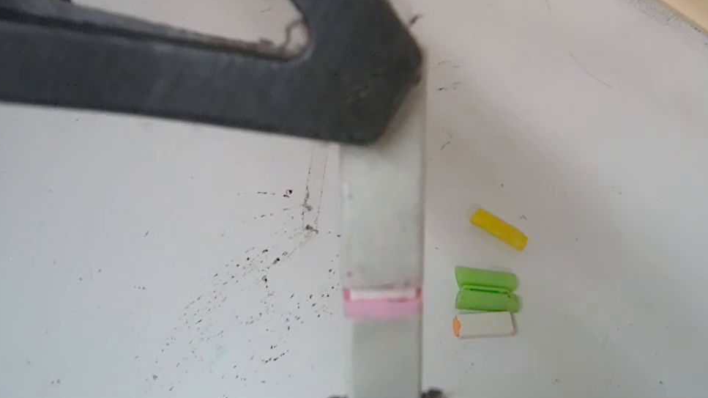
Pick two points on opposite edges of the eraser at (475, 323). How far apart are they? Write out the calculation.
True size: about 4.1 cm
Endpoints: (453, 325), (513, 322)
Size in the image = sqrt((513 - 453)^2 + (325 - 322)^2) = 60 px
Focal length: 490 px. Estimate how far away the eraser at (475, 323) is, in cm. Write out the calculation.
Distance = focal length * true size / size in the image = 490 * 4.1 / 60 = 33.5 cm
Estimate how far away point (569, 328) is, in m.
0.334
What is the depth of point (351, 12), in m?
0.064
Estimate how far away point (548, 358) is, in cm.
32.1
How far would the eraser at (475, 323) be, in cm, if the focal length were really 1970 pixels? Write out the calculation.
Distance = focal length * true size / size in the image = 1970 * 4.1 / 60 = 134.6 cm
